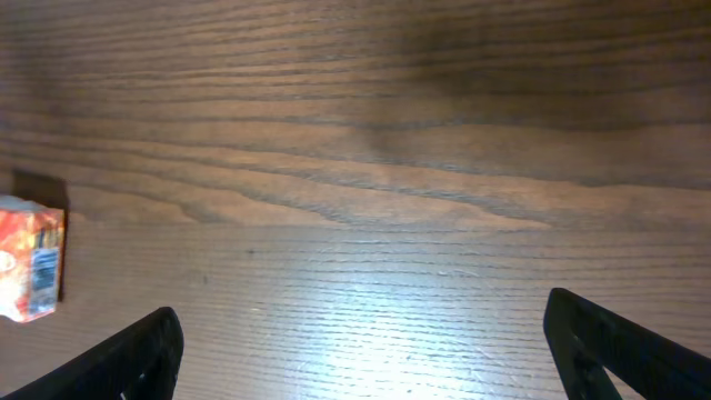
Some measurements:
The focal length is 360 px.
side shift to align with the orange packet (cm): 20 left
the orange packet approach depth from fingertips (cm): 13
